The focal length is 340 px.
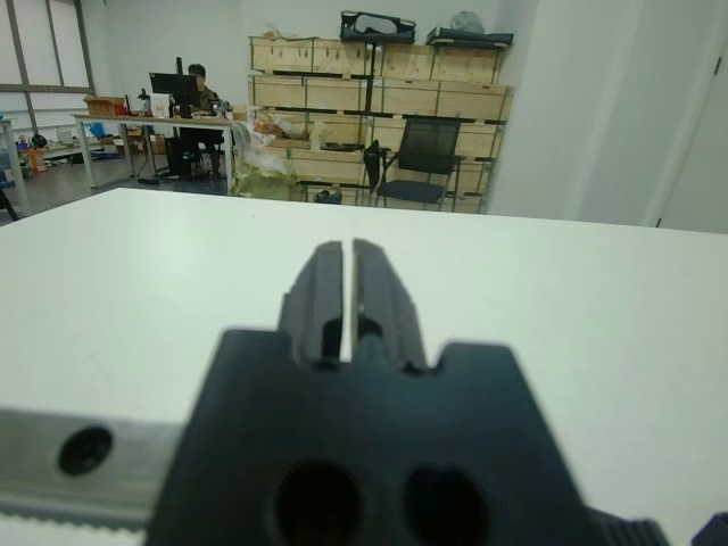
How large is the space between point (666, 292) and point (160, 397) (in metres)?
0.486

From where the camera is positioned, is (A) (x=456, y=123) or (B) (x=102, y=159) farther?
(B) (x=102, y=159)

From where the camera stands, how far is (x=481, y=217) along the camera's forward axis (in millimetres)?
587

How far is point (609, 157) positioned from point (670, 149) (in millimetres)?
377

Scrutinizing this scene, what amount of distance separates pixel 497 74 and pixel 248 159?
86.23 inches

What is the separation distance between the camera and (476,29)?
2.868 metres

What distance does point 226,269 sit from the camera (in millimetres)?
358

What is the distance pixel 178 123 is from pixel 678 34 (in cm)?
394.1

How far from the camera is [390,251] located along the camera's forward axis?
0.429m

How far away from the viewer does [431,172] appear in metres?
2.851

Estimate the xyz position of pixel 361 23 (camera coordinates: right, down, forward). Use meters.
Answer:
(0.141, -2.046, 2.722)

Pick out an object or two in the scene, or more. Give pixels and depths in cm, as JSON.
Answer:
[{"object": "person", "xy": [200, 91], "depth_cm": 353.0}]

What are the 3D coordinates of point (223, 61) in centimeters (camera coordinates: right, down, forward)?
(-138.3, -244.5, 384.9)

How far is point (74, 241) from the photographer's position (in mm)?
406

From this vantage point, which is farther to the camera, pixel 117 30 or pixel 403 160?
pixel 117 30

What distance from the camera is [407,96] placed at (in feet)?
9.737

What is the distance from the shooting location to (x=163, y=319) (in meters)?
0.272

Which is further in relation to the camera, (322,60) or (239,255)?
(322,60)
